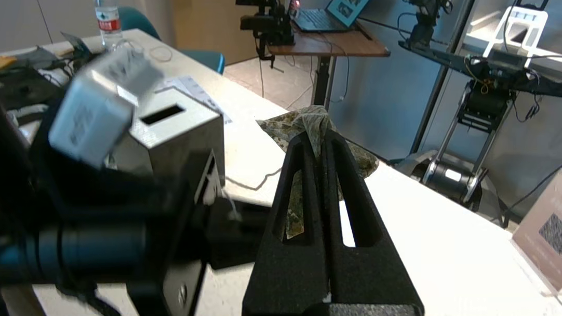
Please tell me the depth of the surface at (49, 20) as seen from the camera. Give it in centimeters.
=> It's about 195.1 centimeters away.
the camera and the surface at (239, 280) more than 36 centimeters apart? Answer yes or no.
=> yes
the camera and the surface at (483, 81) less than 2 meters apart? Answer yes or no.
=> yes
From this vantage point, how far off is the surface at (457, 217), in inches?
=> 23.2 inches.
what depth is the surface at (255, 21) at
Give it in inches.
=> I'd estimate 53.5 inches.
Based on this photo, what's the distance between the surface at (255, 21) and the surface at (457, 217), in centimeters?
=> Around 110.0 centimeters.
